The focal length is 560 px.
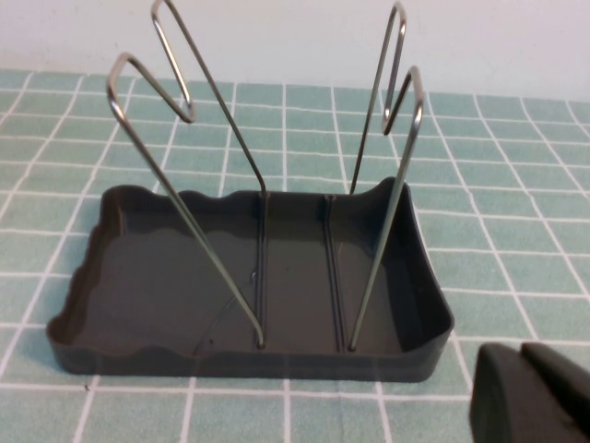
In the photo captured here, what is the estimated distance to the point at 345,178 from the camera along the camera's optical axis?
0.486 metres

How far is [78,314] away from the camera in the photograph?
324 mm

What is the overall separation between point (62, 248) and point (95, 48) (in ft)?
0.915

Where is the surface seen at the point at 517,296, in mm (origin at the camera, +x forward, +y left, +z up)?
(387, -154, -43)

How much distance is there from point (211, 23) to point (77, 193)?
24.0 cm

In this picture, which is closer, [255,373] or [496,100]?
[255,373]

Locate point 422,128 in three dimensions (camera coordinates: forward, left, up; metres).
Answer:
(0.558, -0.129, 0.104)

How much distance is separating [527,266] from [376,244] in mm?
111

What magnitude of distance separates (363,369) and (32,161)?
31.2 centimetres

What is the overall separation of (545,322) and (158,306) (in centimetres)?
25.0

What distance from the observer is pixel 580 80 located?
630mm

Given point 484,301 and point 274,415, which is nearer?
point 274,415

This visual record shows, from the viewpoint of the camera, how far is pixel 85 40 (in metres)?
0.559

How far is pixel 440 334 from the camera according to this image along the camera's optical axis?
1.058ft

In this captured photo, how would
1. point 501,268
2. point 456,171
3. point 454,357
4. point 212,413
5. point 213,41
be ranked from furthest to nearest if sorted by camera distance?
point 213,41
point 456,171
point 501,268
point 454,357
point 212,413

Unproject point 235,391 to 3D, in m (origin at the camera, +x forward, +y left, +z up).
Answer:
(0.301, 0.031, -0.085)

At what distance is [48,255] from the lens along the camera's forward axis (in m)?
0.364

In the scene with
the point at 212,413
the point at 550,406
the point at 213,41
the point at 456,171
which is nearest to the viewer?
the point at 550,406

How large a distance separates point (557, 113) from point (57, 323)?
544 millimetres

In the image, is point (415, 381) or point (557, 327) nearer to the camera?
point (415, 381)

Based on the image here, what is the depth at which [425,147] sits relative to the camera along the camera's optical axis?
53.3 cm

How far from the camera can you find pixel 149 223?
398 millimetres

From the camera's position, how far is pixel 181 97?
55.9cm
